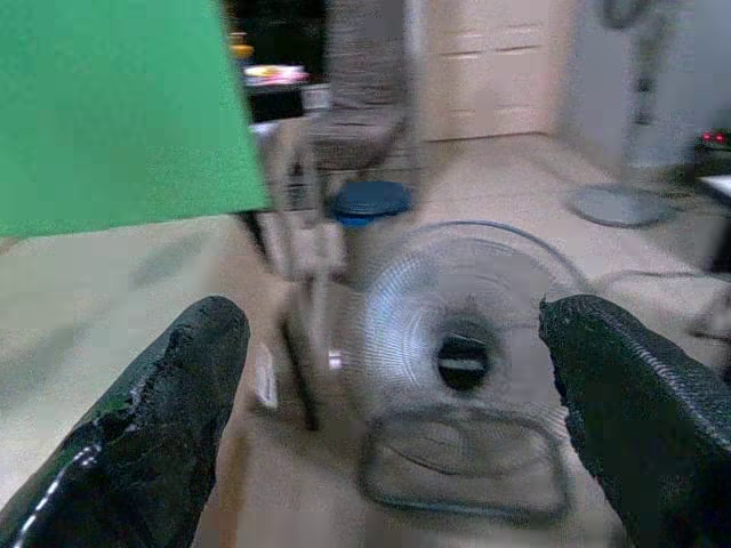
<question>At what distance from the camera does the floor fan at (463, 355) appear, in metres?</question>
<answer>Estimated at 0.697 metres.</answer>
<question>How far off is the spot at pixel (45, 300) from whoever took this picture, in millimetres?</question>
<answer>378 millimetres from the camera.</answer>
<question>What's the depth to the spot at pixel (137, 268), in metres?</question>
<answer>Around 0.402 metres.</answer>
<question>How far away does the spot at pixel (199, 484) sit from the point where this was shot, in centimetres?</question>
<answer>Looks like 7.4 centimetres.</answer>
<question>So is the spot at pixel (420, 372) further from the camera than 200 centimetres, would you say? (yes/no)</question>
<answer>No.</answer>
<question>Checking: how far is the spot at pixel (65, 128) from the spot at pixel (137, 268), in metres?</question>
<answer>Approximately 0.141 metres.</answer>
